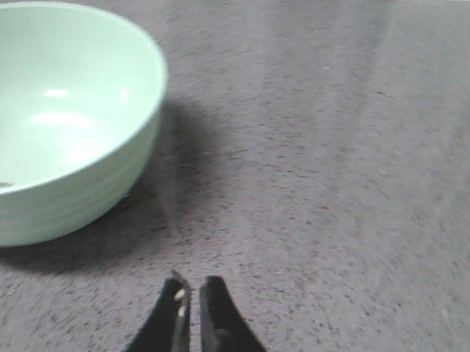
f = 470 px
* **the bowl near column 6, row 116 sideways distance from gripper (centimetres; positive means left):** 14.0
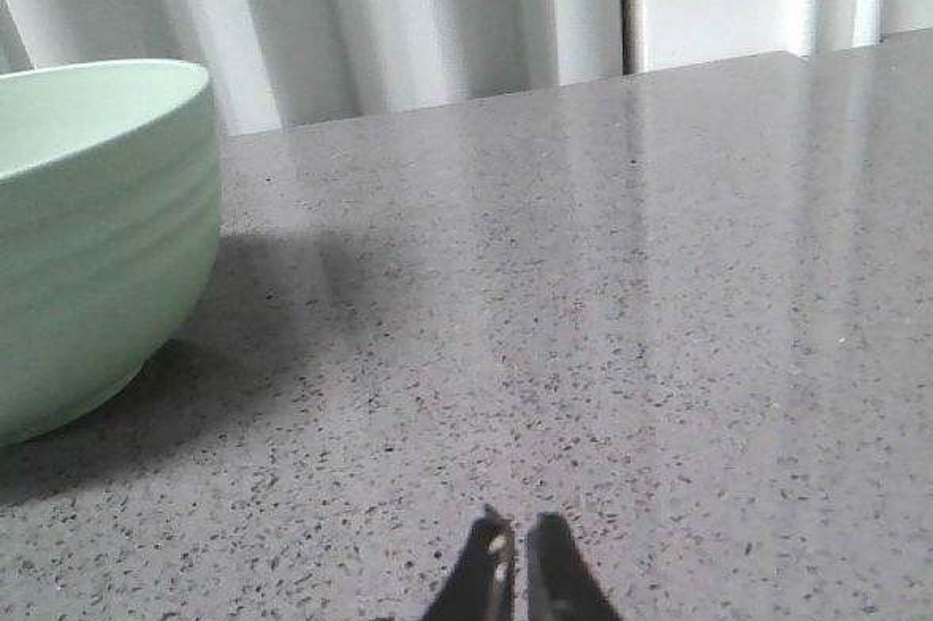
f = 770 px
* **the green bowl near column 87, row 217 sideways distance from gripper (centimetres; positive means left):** 11.5
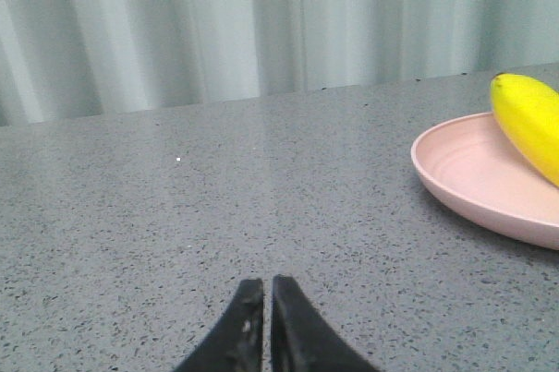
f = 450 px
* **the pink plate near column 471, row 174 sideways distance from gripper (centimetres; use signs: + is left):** -15.1
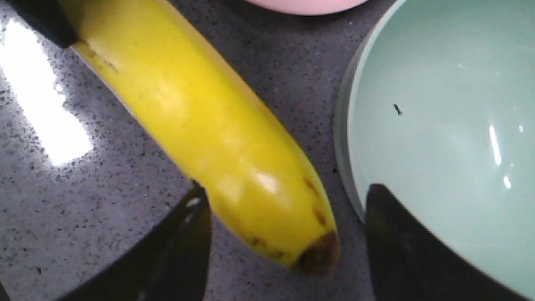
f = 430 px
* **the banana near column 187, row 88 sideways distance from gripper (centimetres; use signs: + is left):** 3.4
